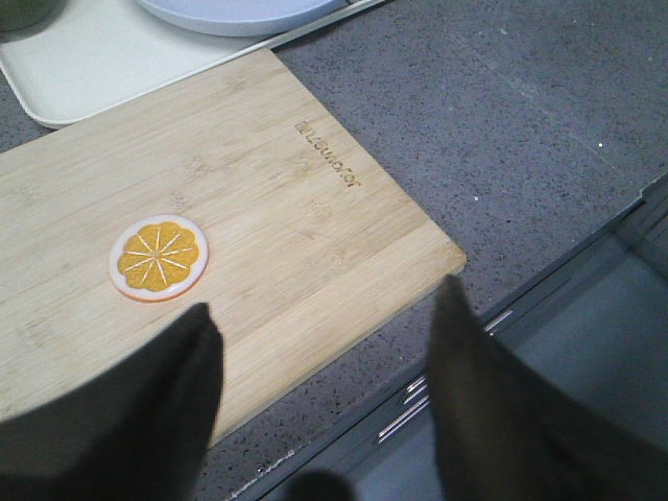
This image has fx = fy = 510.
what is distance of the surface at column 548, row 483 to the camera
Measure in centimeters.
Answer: 7.3
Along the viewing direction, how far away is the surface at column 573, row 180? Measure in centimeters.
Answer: 37.8
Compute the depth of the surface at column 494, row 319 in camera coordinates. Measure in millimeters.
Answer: 345
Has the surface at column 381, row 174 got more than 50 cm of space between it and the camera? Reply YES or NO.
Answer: NO
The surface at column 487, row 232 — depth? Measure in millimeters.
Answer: 350
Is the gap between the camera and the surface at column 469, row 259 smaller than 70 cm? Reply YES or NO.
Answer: YES
